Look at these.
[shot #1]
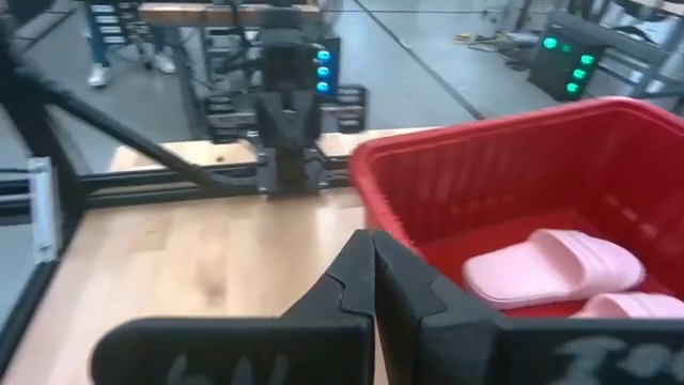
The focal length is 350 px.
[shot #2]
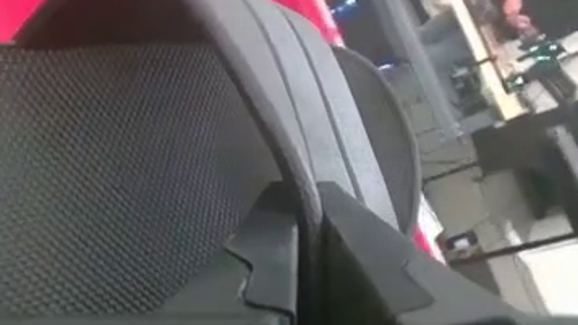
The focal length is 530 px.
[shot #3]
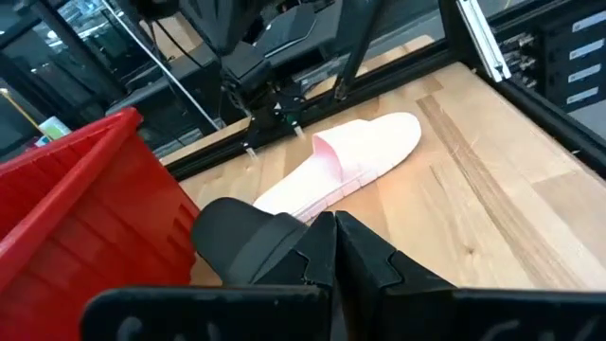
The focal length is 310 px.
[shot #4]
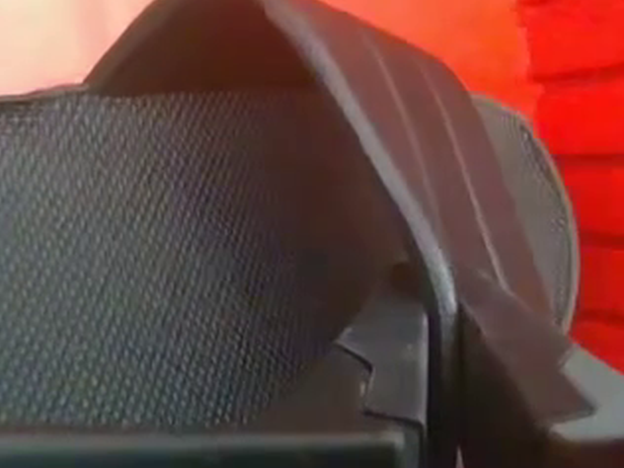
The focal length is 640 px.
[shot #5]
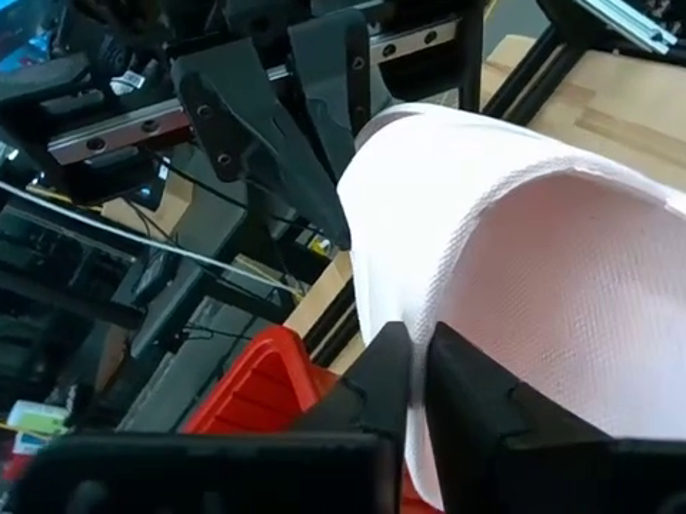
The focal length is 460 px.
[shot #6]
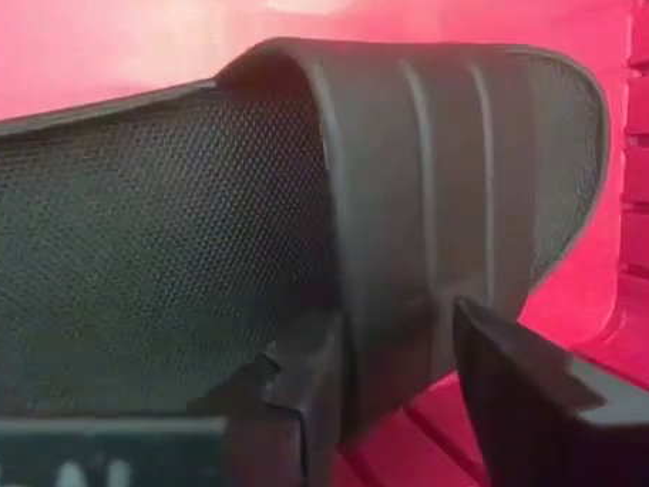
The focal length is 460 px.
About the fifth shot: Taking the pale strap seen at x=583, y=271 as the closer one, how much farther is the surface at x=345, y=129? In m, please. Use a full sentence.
Along the optical axis, the surface at x=345, y=129 lies beyond the pale strap seen at x=583, y=271 by 0.028 metres.

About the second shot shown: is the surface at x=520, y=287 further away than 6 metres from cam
no

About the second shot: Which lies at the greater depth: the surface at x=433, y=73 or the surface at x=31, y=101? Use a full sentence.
From the camera's viewpoint, the farther of the surface at x=433, y=73 and the surface at x=31, y=101 is the surface at x=433, y=73.

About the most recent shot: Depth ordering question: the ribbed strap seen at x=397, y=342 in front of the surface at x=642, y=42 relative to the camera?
yes

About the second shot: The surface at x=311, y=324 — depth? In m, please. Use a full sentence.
Relative to the camera, the surface at x=311, y=324 sits at a depth of 0.089 metres.

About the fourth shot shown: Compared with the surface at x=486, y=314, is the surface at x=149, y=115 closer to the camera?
no

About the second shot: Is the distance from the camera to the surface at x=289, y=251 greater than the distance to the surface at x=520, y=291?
no

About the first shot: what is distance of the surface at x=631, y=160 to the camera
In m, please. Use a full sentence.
The surface at x=631, y=160 has a depth from the camera of 0.509 metres.

